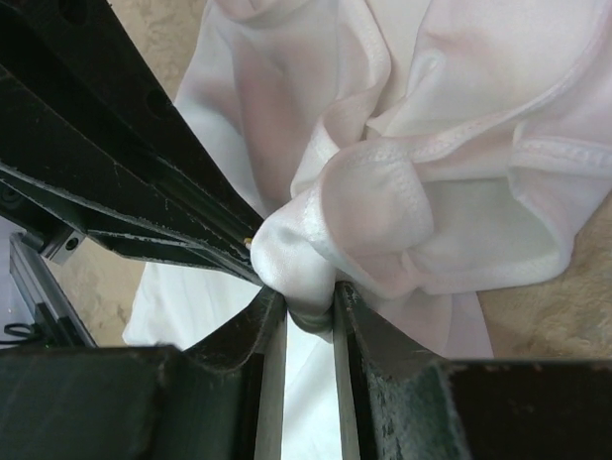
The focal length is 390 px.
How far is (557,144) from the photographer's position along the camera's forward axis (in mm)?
109

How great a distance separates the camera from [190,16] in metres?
0.260

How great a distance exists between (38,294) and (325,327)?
0.599m

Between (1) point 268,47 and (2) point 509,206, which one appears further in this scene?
(1) point 268,47

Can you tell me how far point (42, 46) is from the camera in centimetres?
10.2

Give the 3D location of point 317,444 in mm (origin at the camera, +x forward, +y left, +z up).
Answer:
(196, -6, -109)

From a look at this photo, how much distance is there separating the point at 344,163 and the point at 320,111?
0.076 meters

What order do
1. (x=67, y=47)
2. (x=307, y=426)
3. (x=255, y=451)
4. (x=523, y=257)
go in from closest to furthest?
1. (x=255, y=451)
2. (x=67, y=47)
3. (x=523, y=257)
4. (x=307, y=426)

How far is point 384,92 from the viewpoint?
0.521 feet

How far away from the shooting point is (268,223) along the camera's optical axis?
0.403ft

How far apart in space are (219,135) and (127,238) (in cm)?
9.7

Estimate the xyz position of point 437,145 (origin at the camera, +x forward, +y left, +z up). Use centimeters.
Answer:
(11.8, -4.0, 2.6)

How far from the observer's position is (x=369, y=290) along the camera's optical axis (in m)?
0.126

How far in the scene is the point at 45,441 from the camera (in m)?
0.030

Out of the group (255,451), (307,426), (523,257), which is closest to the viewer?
(255,451)

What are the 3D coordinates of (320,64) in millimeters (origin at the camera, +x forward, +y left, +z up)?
(181, -7, 76)

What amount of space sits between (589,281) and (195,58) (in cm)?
24.2

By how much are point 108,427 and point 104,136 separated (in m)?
0.111

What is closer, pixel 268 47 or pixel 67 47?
pixel 67 47

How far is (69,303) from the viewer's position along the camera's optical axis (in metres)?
0.486

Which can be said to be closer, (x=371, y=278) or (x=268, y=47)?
(x=371, y=278)

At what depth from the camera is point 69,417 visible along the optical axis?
31 millimetres

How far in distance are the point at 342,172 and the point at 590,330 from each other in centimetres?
9.0
